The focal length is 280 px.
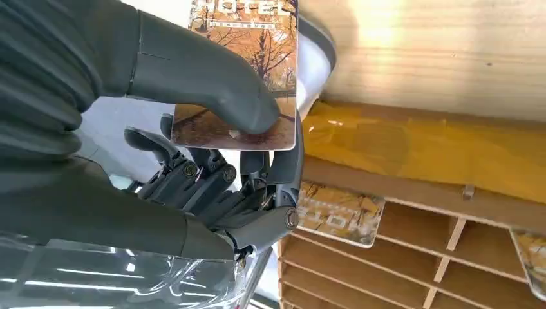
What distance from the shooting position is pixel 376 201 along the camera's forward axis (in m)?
0.167

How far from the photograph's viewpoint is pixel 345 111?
19.3cm

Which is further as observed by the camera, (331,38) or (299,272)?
(299,272)

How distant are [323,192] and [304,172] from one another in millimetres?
20

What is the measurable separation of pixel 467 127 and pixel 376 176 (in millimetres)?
63

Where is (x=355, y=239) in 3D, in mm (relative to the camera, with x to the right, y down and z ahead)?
(49, 49, 164)

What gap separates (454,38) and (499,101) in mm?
47

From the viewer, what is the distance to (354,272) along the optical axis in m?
0.195

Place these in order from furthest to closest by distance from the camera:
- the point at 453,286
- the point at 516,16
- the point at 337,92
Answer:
the point at 337,92 > the point at 453,286 > the point at 516,16

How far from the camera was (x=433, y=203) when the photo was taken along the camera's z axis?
0.463ft

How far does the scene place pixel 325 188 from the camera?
180mm

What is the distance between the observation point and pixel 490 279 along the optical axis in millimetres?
159

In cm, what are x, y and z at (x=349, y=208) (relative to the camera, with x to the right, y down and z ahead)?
(4.7, 3.2, 17.1)

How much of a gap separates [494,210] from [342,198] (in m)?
0.076

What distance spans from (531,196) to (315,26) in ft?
0.464

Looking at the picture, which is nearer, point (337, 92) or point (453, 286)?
point (453, 286)

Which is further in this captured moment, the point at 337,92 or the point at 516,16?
the point at 337,92

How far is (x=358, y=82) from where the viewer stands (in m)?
0.185

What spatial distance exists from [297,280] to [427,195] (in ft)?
0.414

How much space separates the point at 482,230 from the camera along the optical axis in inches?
5.87

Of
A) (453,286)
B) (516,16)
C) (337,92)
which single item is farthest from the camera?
(337,92)

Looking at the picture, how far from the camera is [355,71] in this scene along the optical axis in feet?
0.590

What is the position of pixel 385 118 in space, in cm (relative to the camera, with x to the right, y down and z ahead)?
(7.4, -2.5, 18.2)
